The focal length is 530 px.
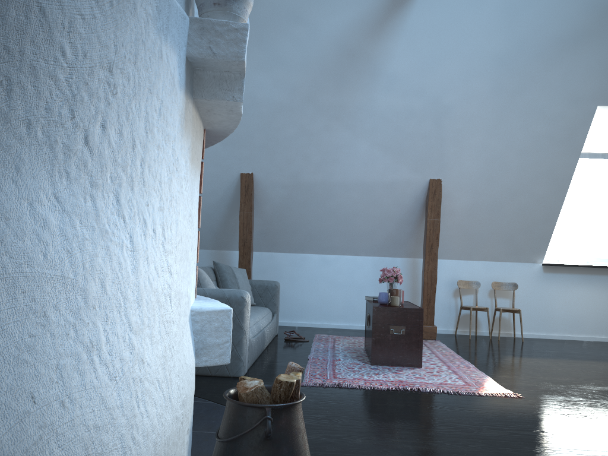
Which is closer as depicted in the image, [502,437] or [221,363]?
[221,363]

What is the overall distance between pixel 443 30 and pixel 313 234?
2860 millimetres

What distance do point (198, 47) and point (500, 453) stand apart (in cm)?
215

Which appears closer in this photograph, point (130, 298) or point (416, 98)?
point (130, 298)

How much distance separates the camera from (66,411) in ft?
2.92

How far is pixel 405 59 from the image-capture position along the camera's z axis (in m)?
5.32

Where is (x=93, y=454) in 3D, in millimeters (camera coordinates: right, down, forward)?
(-363, 391, 908)

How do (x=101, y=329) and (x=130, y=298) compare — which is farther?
(x=130, y=298)

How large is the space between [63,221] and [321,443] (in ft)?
5.85

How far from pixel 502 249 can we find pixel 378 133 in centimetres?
231

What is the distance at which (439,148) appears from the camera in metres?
5.89

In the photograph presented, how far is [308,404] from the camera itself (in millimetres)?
3106

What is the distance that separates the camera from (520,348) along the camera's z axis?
18.9ft

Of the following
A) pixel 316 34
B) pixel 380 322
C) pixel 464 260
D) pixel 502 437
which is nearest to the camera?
pixel 502 437

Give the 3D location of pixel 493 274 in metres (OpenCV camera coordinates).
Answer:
(2.44, 0.60, 6.78)

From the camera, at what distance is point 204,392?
328 centimetres

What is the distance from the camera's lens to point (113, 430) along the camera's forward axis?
989 millimetres

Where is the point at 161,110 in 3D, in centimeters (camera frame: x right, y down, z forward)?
(-40, -33, 148)

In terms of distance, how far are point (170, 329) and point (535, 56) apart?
16.5 feet

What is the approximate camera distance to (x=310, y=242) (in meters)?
6.82

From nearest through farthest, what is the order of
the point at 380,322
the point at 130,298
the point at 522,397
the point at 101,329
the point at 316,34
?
the point at 101,329 → the point at 130,298 → the point at 522,397 → the point at 380,322 → the point at 316,34

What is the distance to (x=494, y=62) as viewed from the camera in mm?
5273

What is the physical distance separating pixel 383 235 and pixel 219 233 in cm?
211
